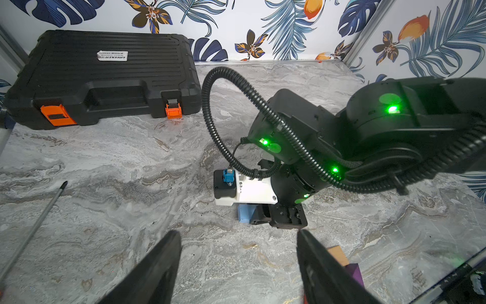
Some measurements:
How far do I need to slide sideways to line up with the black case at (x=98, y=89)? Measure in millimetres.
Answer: 309 millimetres left.
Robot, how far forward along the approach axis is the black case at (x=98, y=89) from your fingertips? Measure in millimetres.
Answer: Roughly 322 millimetres.
